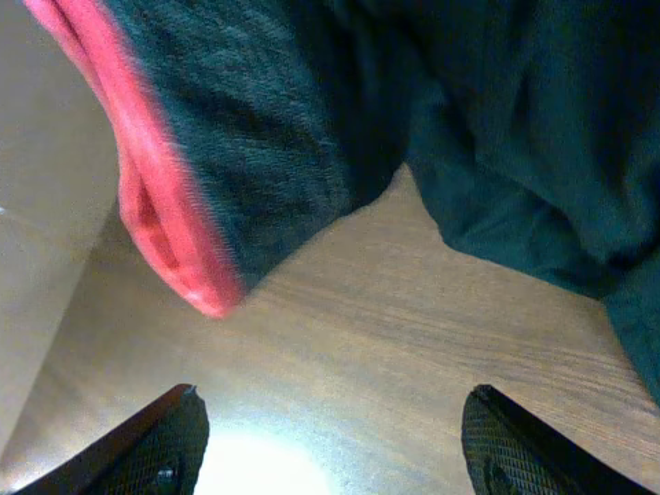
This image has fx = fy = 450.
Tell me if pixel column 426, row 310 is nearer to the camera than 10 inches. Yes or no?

No

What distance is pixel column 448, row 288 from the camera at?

Approximately 16.8 inches

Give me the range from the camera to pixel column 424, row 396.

Approximately 15.9 inches

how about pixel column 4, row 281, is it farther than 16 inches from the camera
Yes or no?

Yes

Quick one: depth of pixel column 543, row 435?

Approximately 2.7 inches

